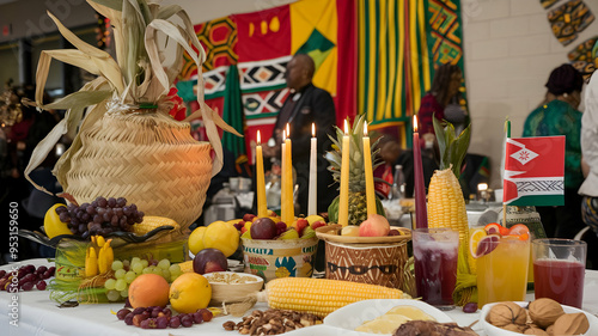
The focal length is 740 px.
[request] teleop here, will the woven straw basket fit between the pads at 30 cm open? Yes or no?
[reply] yes
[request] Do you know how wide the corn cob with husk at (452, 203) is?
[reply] 5.4 cm
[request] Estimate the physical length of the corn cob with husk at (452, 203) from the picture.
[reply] 27.4 cm
